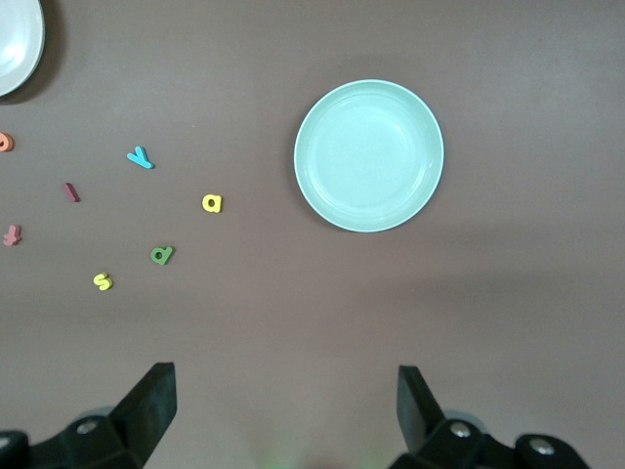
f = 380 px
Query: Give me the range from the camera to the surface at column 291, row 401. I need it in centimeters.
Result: The camera is 61.8 cm from the surface at column 291, row 401.
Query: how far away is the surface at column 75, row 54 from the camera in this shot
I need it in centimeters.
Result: 49.5 cm, roughly.
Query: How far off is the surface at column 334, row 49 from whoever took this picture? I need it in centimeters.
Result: The surface at column 334, row 49 sits about 49.2 cm away.
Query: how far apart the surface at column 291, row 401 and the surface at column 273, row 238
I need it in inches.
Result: That's roughly 10.8 in.
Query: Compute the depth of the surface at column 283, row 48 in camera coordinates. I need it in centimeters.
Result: Roughly 49.2 cm.
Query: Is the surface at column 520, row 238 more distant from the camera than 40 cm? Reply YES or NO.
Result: YES
